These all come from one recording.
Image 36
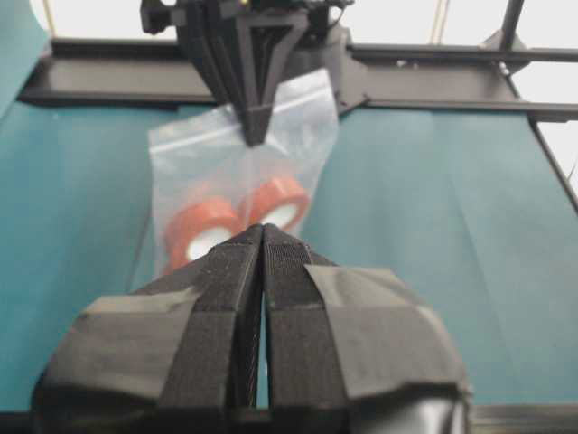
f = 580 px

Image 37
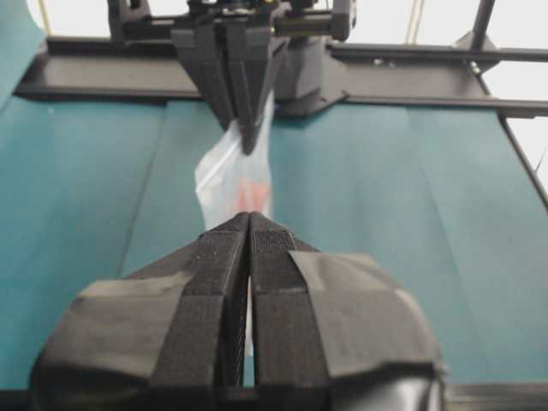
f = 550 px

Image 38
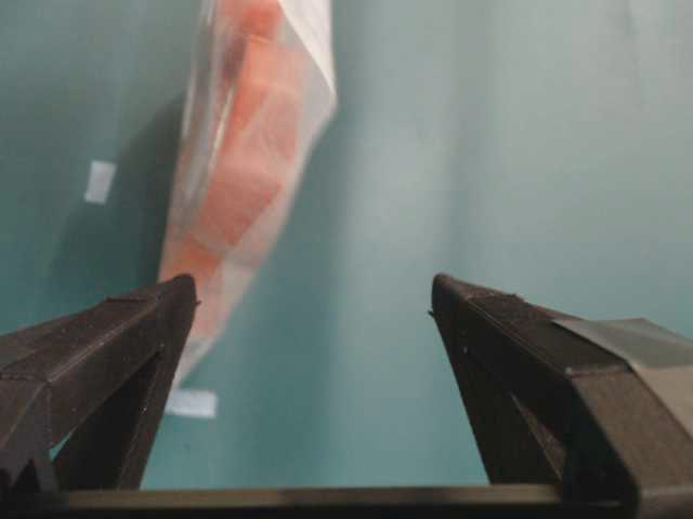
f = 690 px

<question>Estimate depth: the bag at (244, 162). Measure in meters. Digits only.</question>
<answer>0.179</answer>
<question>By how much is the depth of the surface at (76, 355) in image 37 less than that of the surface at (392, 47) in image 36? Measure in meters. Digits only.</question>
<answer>0.823</answer>
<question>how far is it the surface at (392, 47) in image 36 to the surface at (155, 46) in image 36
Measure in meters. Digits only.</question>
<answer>0.371</answer>
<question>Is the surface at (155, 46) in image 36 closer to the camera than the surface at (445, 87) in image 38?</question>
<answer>No</answer>
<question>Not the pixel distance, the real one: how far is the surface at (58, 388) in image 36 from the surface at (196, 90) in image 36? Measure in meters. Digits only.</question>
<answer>0.782</answer>
